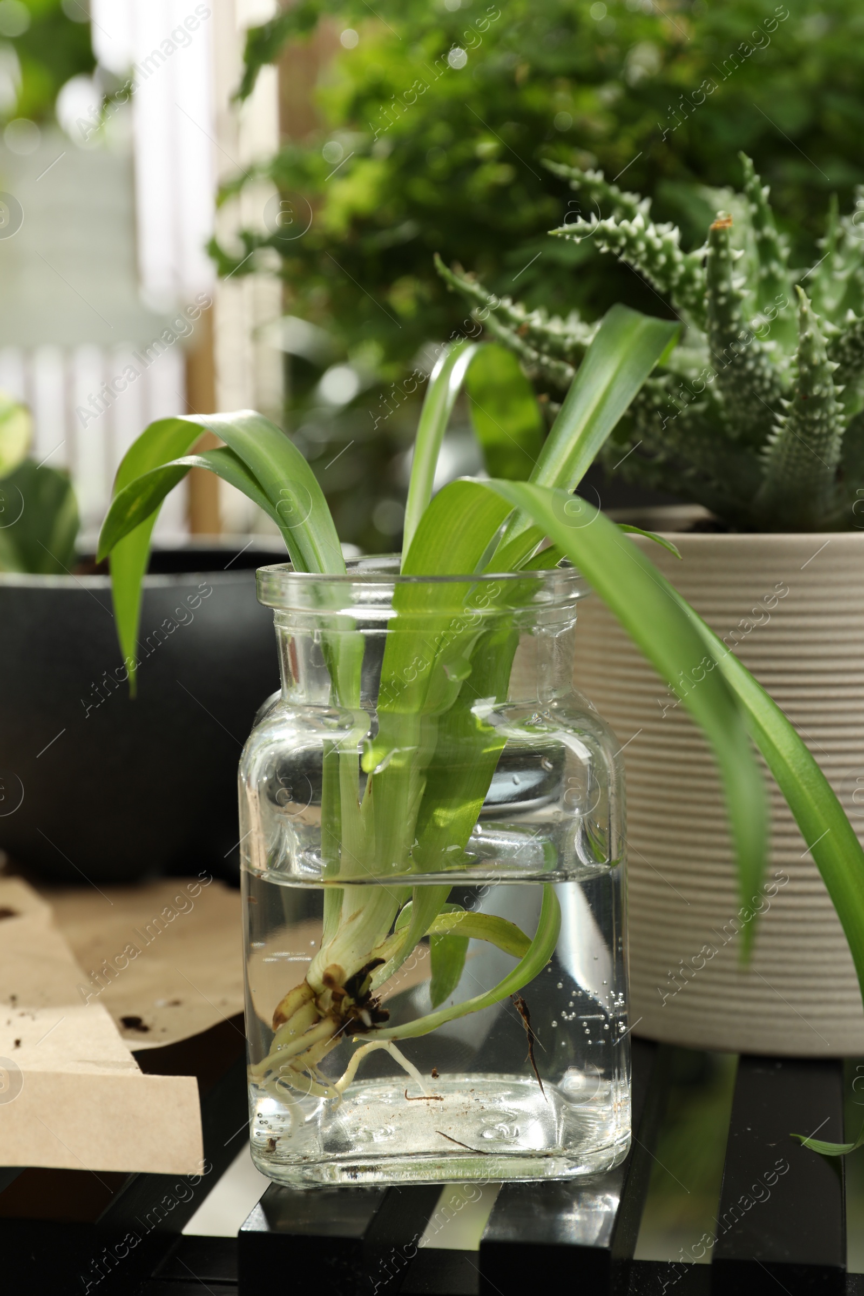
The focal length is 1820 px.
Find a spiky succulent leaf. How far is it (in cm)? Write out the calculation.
Pixel: (806, 438)
Edges: (796, 529), (801, 288)
Span in the image = √((801 − 796)² + (529 − 288)²) = 241 px
Real span ≈ 6.3 cm
Depth = focal length × real span / span in the image = 1820 × 6.3 / 241 = 47.6 cm
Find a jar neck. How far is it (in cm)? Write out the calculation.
Pixel: (478, 672)
Edges: (278, 661), (572, 661)
Span in the image = 572 − 278 = 294 px
Real span ≈ 7.0 cm
Depth = focal length × real span / span in the image = 1820 × 7.0 / 294 = 43.3 cm
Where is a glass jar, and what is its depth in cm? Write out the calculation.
Pixel: (432, 885)
Edges: (395, 559), (442, 1181)
Span in the image = √((442 − 395)² + (1181 − 559)²) = 624 px
Real span ≈ 14.6 cm
Depth = focal length × real span / span in the image = 1820 × 14.6 / 624 = 42.6 cm
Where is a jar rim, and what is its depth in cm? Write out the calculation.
Pixel: (390, 577)
Edges: (258, 580), (587, 582)
Span in the image = √((587 − 258)² + (582 − 580)²) = 329 px
Real span ≈ 7.8 cm
Depth = focal length × real span / span in the image = 1820 × 7.8 / 329 = 43.1 cm
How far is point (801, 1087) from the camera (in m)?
0.479
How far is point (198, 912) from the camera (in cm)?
59.1
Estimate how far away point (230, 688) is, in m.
0.612
